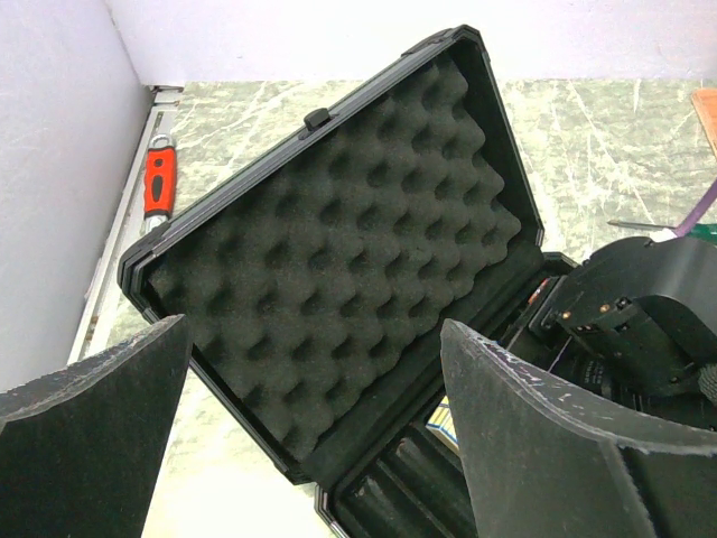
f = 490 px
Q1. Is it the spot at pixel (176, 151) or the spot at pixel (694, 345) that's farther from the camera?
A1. The spot at pixel (176, 151), I'd say.

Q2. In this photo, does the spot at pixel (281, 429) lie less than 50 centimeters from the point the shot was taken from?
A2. Yes.

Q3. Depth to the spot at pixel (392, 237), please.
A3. Around 39.0 centimeters.

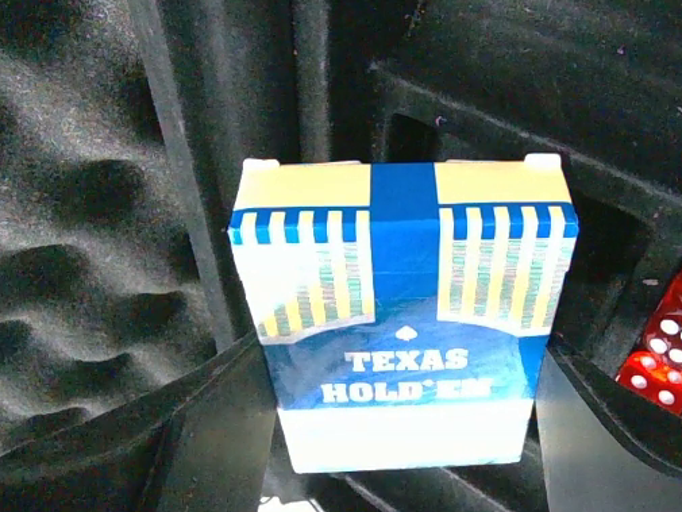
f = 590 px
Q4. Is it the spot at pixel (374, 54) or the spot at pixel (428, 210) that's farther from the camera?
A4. The spot at pixel (374, 54), I'd say.

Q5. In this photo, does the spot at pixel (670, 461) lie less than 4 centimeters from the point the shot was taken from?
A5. No.

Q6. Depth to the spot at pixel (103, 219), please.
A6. Around 17.3 centimeters.

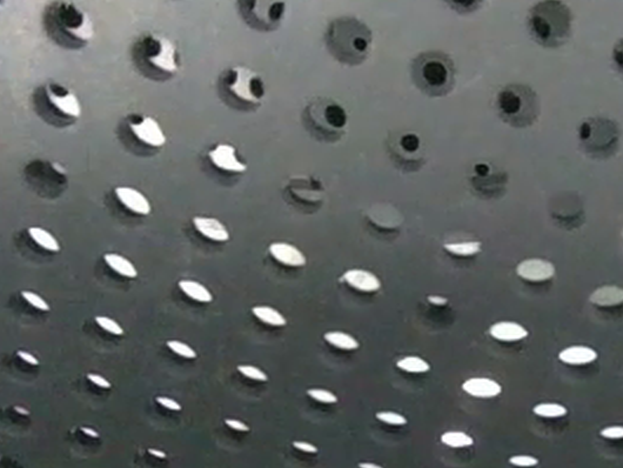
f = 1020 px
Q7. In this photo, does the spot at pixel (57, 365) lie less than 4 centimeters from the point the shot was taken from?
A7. No.

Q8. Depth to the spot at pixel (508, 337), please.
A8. Around 6.1 centimeters.

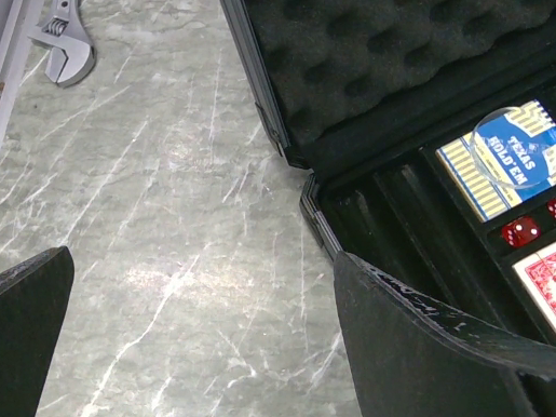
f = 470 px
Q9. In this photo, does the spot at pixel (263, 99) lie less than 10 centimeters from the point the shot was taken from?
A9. No.

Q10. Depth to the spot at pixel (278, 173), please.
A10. Around 40.2 centimeters.

